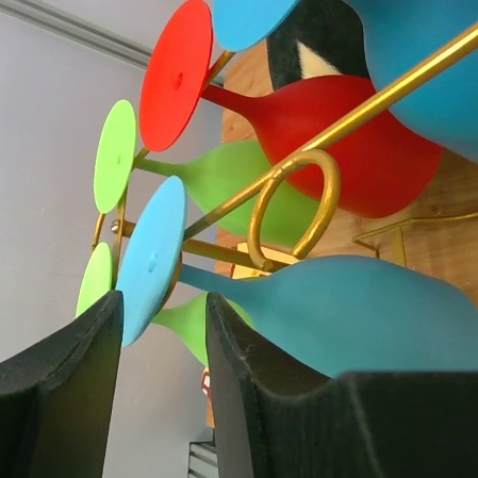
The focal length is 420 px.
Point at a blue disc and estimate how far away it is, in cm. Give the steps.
Position in the image: (154, 247)
Opposite edges: (123, 345), (177, 177)
Size in the image = sqrt((177 - 123)^2 + (345 - 177)^2) = 176 px
True size: about 6.9 cm
Distance from the camera = focal length * true size / size in the image = 420 * 6.9 / 176 = 16.5 cm
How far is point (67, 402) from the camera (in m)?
0.08
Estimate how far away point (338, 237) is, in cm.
52.9
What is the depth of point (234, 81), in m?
0.84
